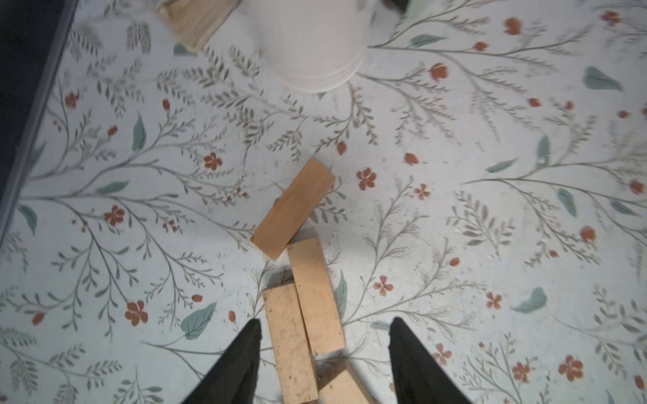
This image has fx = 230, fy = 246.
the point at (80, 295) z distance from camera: 18 cm
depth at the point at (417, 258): 17 cm
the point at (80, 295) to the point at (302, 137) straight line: 21 cm
